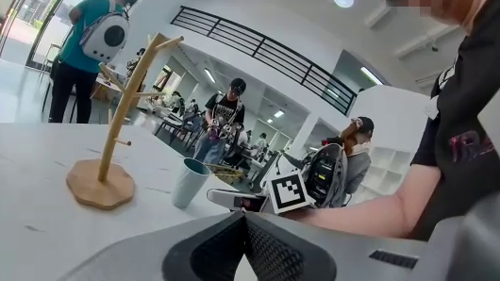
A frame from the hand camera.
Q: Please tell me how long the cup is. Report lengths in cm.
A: 13.3 centimetres.
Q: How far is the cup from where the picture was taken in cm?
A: 33.0 centimetres.
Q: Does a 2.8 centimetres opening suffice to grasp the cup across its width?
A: No.
